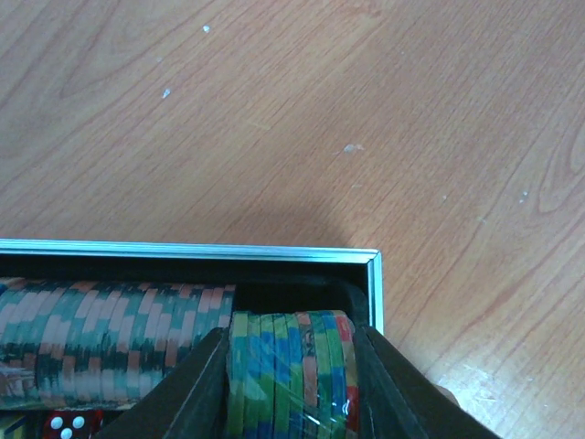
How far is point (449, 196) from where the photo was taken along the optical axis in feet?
0.520

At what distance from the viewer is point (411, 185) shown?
0.518 feet

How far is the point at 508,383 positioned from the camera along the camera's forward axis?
5.87 inches

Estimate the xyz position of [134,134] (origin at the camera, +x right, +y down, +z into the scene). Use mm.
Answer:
(-66, -37, 152)

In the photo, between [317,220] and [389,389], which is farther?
[317,220]

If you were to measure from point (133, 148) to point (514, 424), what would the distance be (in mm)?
197

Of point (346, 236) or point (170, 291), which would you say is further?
point (346, 236)

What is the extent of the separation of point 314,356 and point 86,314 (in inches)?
2.63

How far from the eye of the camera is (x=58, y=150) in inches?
5.85

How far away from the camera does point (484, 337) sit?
0.151m

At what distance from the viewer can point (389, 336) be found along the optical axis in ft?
0.487

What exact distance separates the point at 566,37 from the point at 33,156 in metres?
0.252

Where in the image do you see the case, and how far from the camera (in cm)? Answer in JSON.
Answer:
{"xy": [275, 251], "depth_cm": 11.7}

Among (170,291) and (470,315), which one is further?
(470,315)

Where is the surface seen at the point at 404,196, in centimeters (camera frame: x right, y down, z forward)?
(5.0, -1.1, 15.7)

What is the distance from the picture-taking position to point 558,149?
0.543 ft

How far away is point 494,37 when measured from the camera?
0.171 m

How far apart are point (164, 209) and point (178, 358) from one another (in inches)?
2.70
